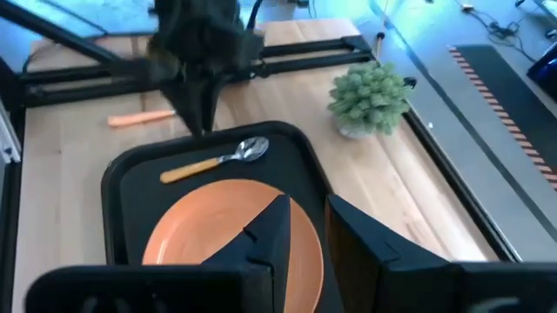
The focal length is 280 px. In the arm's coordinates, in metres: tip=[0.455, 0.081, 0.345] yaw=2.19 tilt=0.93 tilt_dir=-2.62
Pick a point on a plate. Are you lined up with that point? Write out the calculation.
Plate: pixel (210, 216)
Spot straight below the gripper: (259, 300)
Error right in the picture ≈ -0.086 m
Error up in the picture ≈ 0.118 m
Picture right, in the arm's axes = (cos(yaw), sin(yaw)) = (cos(2.19), sin(2.19)) = (-0.580, 0.814)
Picture up, in the arm's axes = (-sin(yaw), cos(yaw)) = (-0.814, -0.580)
Move = error right · picture right + error up · picture up = -0.086 · (-0.580, 0.814) + 0.118 · (-0.814, -0.580) = (-0.046, -0.138) m
New position = tip + move = (0.455, 0.081) + (-0.046, -0.138) = (0.409, -0.057) m
Length of the move = √((-0.046)² + (-0.138)²) = 0.145 m
Lined up (within 0.02 m)? 0.145 ≥ 0.02, so no
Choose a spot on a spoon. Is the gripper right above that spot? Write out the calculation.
Spoon: pixel (250, 150)
Spot straight below the gripper: (259, 300)
Error right in the picture ≈ -0.031 m
Error up in the picture ≈ 0.247 m
Picture right, in the arm's axes = (cos(yaw), sin(yaw)) = (cos(2.19), sin(2.19)) = (-0.580, 0.814)
Picture up, in the arm's axes = (-sin(yaw), cos(yaw)) = (-0.814, -0.580)
Move = error right · picture right + error up · picture up = -0.031 · (-0.580, 0.814) + 0.247 · (-0.814, -0.580) = (-0.183, -0.168) m
New position = tip + move = (0.455, 0.081) + (-0.183, -0.168) = (0.272, -0.087) m
Length of the move = √((-0.183)² + (-0.168)²) = 0.248 m
Lined up (within 0.02 m)? 0.248 ≥ 0.02, so no
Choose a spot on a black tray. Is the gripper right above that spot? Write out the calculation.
Black tray: pixel (137, 199)
Spot straight below the gripper: (259, 300)
Error right in the picture ≈ -0.203 m
Error up in the picture ≈ 0.141 m
Picture right, in the arm's axes = (cos(yaw), sin(yaw)) = (cos(2.19), sin(2.19)) = (-0.580, 0.814)
Picture up, in the arm's axes = (-sin(yaw), cos(yaw)) = (-0.814, -0.580)
Move = error right · picture right + error up · picture up = -0.203 · (-0.580, 0.814) + 0.141 · (-0.814, -0.580) = (0.003, -0.247) m
New position = tip + move = (0.455, 0.081) + (0.003, -0.247) = (0.458, -0.166) m
Length of the move = √(0.003² + (-0.247)²) = 0.247 m
Lined up (within 0.02 m)? 0.247 ≥ 0.02, so no
